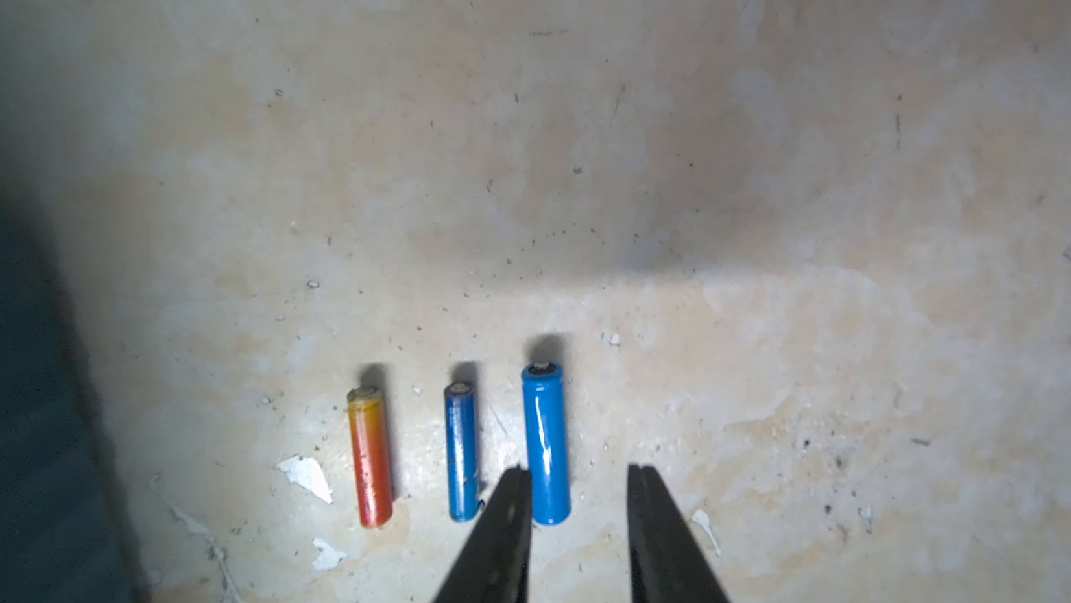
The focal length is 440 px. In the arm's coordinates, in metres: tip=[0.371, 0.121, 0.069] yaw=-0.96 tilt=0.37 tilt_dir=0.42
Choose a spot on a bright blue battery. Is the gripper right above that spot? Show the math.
Bright blue battery: pixel (541, 375)
Where the gripper would land: (551, 400)
Offset right in the picture ≈ -0.003 m
Offset up in the picture ≈ 0.007 m
Picture right, in the arm's axes = (cos(yaw), sin(yaw)) = (cos(-0.96), sin(-0.96)) = (0.574, -0.819)
Picture up, in the arm's axes = (-sin(yaw), cos(yaw)) = (0.819, 0.574)
Move = offset right * picture right + offset up * picture up = -0.003 * (0.574, -0.819) + 0.007 * (0.819, 0.574) = (0.004, 0.006) m
New position = tip + move = (0.371, 0.121) + (0.004, 0.006) = (0.375, 0.127) m
Distance to move = sqrt(0.004^2 + 0.006^2) = 0.007 m
Lined up (within 0.02 m)? 0.007 < 0.02, so yes
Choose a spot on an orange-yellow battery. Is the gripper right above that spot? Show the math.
Orange-yellow battery: pixel (368, 432)
Where the gripper would land: (551, 400)
Offset right in the picture ≈ -0.058 m
Offset up in the picture ≈ -0.009 m
Picture right, in the arm's axes = (cos(yaw), sin(yaw)) = (cos(-0.96), sin(-0.96)) = (0.574, -0.819)
Picture up, in the arm's axes = (-sin(yaw), cos(yaw)) = (0.819, 0.574)
Move = offset right * picture right + offset up * picture up = -0.058 * (0.574, -0.819) + (-0.009) * (0.819, 0.574) = (-0.041, 0.042) m
New position = tip + move = (0.371, 0.121) + (-0.041, 0.042) = (0.330, 0.163) m
Distance to move = sqrt((-0.041)^2 + 0.042^2) = 0.059 m
Lined up (within 0.02 m)? 0.059 >= 0.02, so no
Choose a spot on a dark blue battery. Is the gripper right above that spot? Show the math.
Dark blue battery: pixel (459, 394)
Where the gripper would land: (551, 400)
Offset right in the picture ≈ -0.030 m
Offset up in the picture ≈ 0.001 m
Picture right, in the arm's axes = (cos(yaw), sin(yaw)) = (cos(-0.96), sin(-0.96)) = (0.574, -0.819)
Picture up, in the arm's axes = (-sin(yaw), cos(yaw)) = (0.819, 0.574)
Move = offset right * picture right + offset up * picture up = -0.030 * (0.574, -0.819) + 0.001 * (0.819, 0.574) = (-0.016, 0.025) m
New position = tip + move = (0.371, 0.121) + (-0.016, 0.025) = (0.355, 0.146) m
Distance to move = sqrt((-0.016)^2 + 0.025^2) = 0.030 m
Lined up (within 0.02 m)? 0.030 >= 0.02, so no
